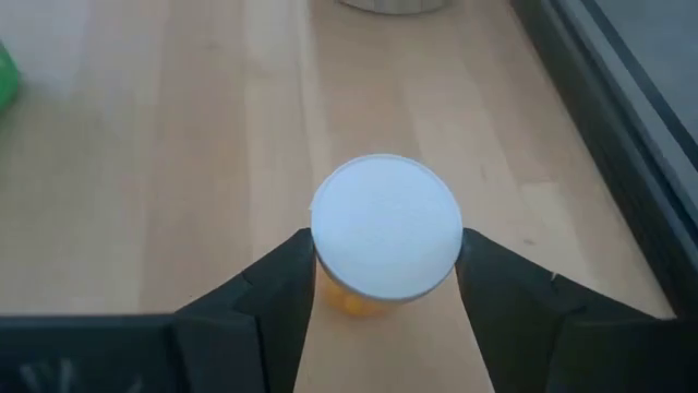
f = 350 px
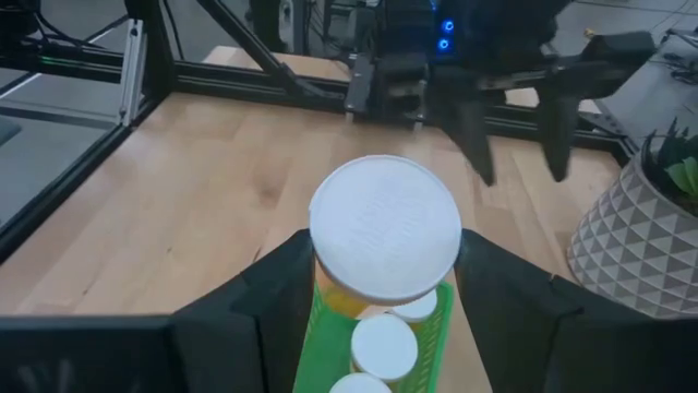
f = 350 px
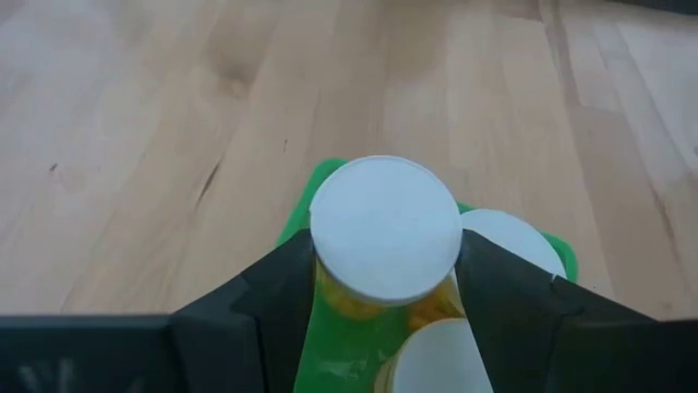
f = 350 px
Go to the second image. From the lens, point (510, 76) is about 256 mm away.
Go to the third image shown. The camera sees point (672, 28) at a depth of 347 mm.
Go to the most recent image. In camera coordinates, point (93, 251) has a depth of 180 mm.
